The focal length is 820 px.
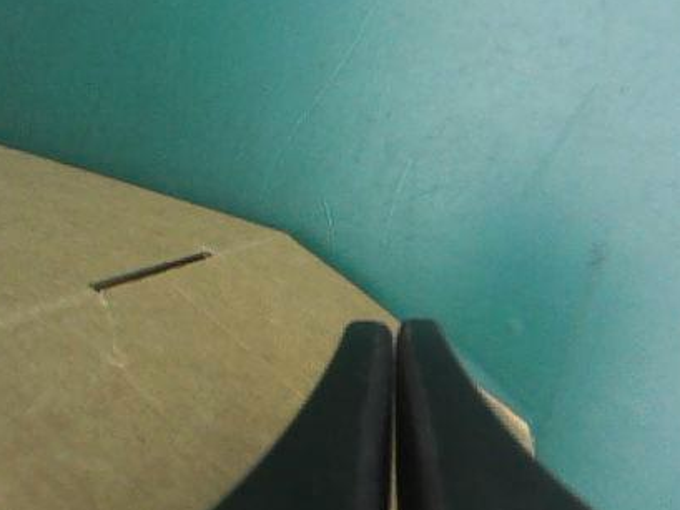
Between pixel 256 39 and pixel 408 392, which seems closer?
pixel 408 392

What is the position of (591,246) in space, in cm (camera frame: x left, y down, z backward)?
(-8.5, -0.3, -27.6)

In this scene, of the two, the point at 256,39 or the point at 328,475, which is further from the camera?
the point at 256,39

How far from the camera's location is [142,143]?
1.009 feet

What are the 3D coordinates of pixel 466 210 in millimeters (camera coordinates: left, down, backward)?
(-44, -16, -284)

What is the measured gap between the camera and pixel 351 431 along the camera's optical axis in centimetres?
9.0

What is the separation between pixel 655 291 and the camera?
27.2 centimetres

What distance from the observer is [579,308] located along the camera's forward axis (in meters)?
0.278

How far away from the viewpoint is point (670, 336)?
272 millimetres

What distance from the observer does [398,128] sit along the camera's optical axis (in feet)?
0.943

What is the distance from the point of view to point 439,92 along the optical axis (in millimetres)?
284

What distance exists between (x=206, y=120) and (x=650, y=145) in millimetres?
157

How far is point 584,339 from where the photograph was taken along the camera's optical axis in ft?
0.912

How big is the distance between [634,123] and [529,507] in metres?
0.223

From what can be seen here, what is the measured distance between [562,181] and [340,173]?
7.8cm

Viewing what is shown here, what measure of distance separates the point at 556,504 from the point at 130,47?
27.0cm

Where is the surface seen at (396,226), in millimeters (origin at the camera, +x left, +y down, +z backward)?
(-20, -10, -290)

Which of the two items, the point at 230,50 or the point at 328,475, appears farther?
the point at 230,50

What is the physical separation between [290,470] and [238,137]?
0.228 metres

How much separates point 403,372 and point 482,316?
186 millimetres

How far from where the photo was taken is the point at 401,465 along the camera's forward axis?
106 mm
